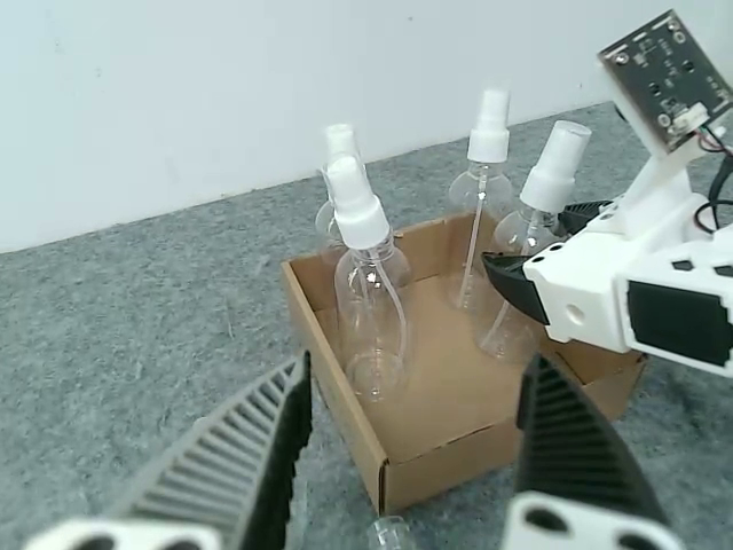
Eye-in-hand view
The distance between the camera and the point at 463,374 comes out to 338 mm.
The point at 392,86 is at a depth of 498 mm.
The point at 270,29 sits 423 mm from the camera.
The distance from the camera to the point at 61,80 is 393 mm.
In this image, the depth of the point at 425,496 is roughly 265 mm.
The real-world distance between the point at 61,80 and the point at 463,374 is approximately 368 mm.
As the crow flies, the point at 212,533 to the point at 355,46 is 455 mm.
